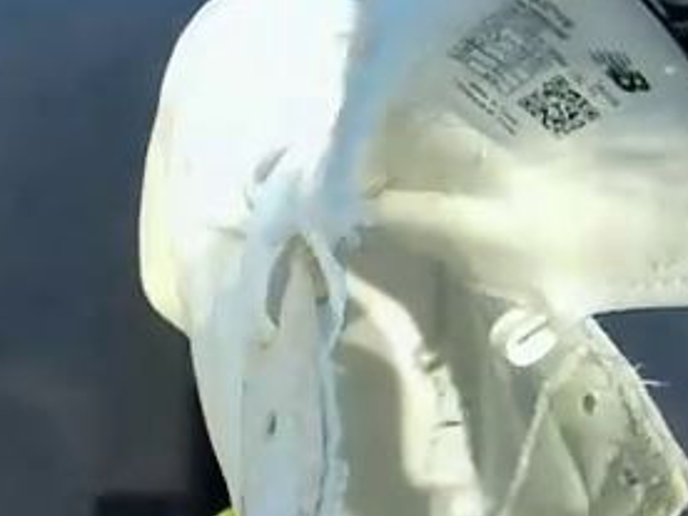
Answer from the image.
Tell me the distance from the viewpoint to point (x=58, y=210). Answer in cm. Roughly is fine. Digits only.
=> 20
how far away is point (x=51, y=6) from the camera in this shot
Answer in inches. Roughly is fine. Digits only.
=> 10
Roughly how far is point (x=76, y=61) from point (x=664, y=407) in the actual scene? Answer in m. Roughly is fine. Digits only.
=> 0.32
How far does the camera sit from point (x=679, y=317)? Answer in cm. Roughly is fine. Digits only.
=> 21
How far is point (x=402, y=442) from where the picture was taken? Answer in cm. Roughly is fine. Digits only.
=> 16
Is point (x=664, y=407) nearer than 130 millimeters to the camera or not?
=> no
